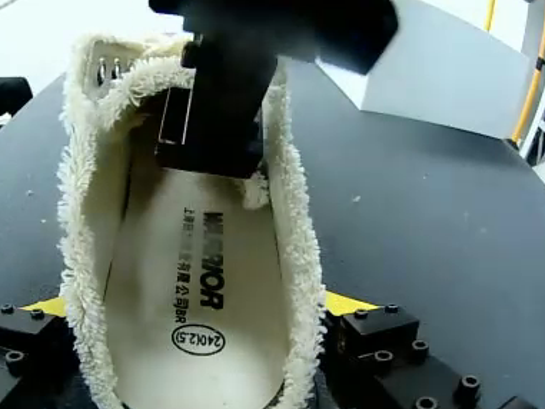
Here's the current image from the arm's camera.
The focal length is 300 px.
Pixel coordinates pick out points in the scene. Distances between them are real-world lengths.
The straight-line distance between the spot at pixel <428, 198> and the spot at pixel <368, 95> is 146 mm.
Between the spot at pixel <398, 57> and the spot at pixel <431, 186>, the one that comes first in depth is the spot at pixel <431, 186>.
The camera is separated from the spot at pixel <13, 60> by 1066 mm.
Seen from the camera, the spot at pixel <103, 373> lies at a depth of 64 mm.
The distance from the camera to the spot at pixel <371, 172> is 227 mm.
